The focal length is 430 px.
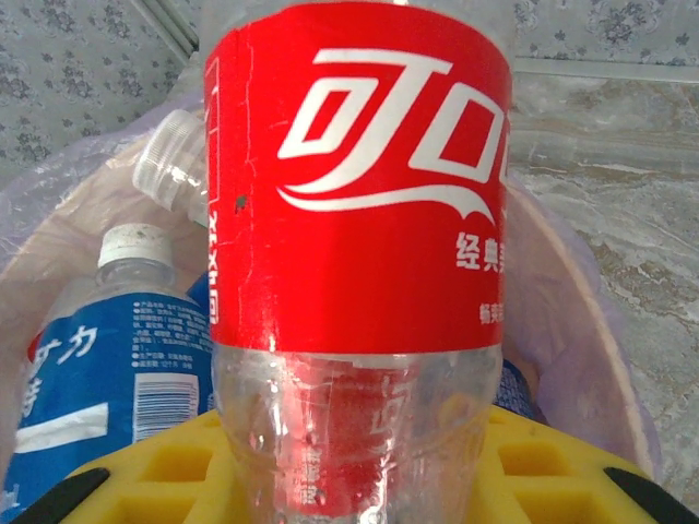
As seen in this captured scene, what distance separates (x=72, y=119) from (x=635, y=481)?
769 millimetres

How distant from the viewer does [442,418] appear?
62 mm

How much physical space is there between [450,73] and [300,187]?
28 mm

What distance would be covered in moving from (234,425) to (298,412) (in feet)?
0.045

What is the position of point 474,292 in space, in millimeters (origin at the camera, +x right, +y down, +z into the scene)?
(19, 5, 65)

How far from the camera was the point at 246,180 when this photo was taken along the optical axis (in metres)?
0.063

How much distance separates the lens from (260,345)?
6.1 cm

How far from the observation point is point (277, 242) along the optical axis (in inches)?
2.36

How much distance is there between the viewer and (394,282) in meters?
0.059

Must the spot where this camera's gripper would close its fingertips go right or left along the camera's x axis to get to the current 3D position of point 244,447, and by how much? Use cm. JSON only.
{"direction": "left", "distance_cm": 1.7}

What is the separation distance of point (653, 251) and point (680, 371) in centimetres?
10.7

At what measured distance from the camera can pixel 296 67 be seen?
6.0 centimetres

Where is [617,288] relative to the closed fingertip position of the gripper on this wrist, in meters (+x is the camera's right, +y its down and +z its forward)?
(0.240, -0.012, 0.289)

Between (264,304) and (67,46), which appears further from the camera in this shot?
(67,46)

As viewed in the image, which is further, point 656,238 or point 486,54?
point 656,238

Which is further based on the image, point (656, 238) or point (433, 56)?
point (656, 238)

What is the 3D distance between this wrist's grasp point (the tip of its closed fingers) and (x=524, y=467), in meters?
0.036

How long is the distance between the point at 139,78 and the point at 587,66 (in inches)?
26.23

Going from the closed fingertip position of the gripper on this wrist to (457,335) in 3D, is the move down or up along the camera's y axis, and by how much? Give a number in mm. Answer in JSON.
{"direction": "up", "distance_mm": 25}

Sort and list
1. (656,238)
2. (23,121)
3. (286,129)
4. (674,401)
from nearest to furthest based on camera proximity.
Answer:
1. (286,129)
2. (674,401)
3. (656,238)
4. (23,121)

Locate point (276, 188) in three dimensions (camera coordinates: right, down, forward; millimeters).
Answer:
(-10, -10, 60)

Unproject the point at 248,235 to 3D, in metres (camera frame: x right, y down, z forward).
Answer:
(-0.015, -0.004, 0.062)

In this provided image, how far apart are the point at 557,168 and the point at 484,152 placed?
428mm

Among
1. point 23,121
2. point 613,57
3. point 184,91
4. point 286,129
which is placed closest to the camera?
point 286,129

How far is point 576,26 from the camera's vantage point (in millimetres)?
463

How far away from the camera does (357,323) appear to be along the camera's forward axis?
0.058 metres

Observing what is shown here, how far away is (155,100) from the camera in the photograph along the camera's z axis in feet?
2.429
